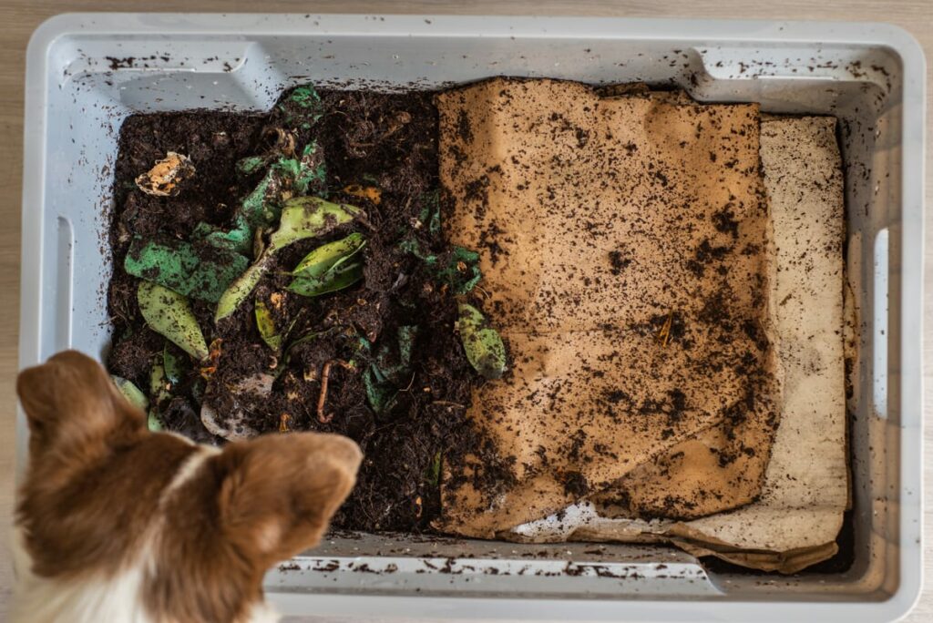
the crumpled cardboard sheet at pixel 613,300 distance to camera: 24.6 in.
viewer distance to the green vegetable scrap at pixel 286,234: 23.9 in.
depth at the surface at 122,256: 24.5 in.
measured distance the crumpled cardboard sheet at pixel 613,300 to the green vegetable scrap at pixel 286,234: 8.2 in.
